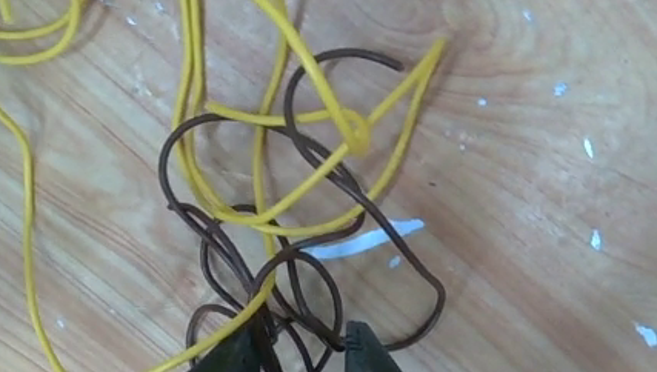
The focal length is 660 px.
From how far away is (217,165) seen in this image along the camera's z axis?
16.1cm

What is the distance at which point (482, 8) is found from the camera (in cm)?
14.3

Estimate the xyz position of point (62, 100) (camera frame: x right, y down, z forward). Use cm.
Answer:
(-6.5, -2.1, 16.5)

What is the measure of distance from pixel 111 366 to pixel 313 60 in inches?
3.96

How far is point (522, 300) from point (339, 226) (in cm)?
4.7

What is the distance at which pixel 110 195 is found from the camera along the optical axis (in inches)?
6.62

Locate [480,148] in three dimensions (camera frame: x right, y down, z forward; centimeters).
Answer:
(3.4, -0.8, 14.9)

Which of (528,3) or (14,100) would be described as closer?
(528,3)

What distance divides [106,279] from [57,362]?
31 millimetres

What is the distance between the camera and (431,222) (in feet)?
0.51

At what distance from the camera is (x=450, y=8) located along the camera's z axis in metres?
0.14

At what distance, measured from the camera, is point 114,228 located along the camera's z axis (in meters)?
0.17

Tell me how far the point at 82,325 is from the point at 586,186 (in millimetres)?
134

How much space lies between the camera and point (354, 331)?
0.14m

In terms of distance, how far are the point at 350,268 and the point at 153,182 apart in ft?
0.17

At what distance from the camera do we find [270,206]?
161mm

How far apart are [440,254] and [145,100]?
7.9 centimetres

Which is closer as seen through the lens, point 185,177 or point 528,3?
point 528,3

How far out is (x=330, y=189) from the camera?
15.7cm

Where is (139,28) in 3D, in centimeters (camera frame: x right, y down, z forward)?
(-4.4, -3.6, 15.8)
